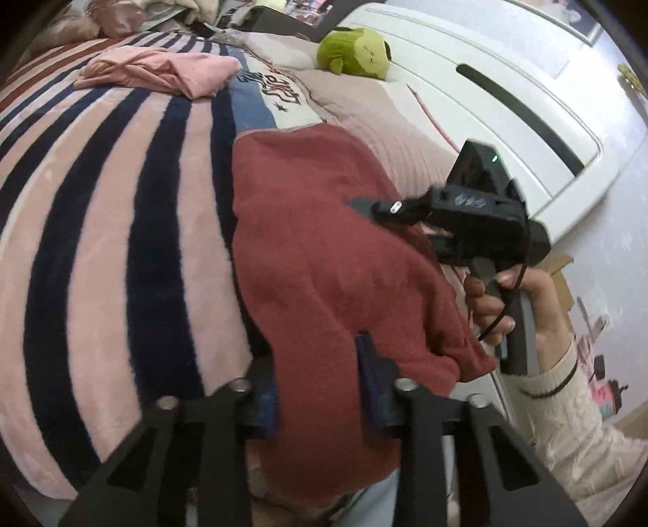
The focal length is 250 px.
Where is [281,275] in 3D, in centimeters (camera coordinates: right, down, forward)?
(-1.9, 0.1, 11.6)

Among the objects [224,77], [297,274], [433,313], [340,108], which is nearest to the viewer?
[297,274]

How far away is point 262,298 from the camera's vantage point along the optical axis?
0.115 meters

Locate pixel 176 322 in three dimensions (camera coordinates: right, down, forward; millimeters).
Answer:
(-67, 22, 99)

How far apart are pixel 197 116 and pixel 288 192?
0.604ft

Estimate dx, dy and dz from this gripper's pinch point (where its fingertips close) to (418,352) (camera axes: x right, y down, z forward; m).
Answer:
(0.057, 0.012, 0.004)

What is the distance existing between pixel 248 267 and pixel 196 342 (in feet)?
0.146

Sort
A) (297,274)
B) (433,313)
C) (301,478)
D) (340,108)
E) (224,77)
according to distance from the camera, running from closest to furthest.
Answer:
(301,478) → (297,274) → (433,313) → (224,77) → (340,108)

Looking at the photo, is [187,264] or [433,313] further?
[433,313]

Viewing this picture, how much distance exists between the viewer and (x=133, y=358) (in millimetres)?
78

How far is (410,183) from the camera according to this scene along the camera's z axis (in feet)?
0.963

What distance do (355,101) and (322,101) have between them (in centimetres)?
8.5

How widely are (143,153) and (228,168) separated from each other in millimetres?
77

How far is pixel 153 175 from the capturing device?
5.39 inches

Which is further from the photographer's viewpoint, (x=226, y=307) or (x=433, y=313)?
(x=433, y=313)

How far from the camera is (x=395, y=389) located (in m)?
0.078

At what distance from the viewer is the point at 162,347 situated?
0.291 feet

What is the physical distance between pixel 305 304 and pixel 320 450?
64mm

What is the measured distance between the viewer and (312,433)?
8.2 centimetres

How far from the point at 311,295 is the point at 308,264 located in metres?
0.016

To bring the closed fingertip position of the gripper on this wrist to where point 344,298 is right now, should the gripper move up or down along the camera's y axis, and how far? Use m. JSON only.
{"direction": "up", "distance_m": 0.023}

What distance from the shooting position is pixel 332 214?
14.5cm

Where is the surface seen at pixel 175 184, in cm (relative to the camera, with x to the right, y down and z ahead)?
(-10.2, -6.3, 14.5)

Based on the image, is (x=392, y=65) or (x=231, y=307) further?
(x=392, y=65)

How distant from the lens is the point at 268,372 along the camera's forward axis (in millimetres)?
92

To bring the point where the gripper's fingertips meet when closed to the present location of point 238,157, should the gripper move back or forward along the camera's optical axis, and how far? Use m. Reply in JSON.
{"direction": "forward", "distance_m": 0.041}

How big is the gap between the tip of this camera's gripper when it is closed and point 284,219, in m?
0.067
